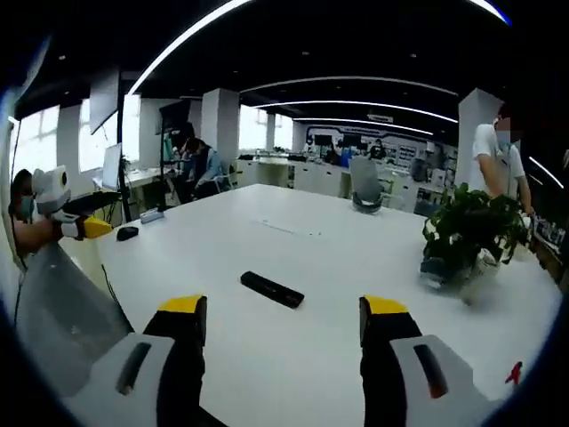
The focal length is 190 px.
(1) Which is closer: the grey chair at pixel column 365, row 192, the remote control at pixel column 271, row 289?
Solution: remote control
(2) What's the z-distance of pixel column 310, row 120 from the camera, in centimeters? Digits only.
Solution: 522.1
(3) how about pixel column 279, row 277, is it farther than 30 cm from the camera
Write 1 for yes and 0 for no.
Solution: 1
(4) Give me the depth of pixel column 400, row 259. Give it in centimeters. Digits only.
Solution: 50.1
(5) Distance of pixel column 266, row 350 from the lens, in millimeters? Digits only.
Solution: 247
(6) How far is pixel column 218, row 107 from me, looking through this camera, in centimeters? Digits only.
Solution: 341.8
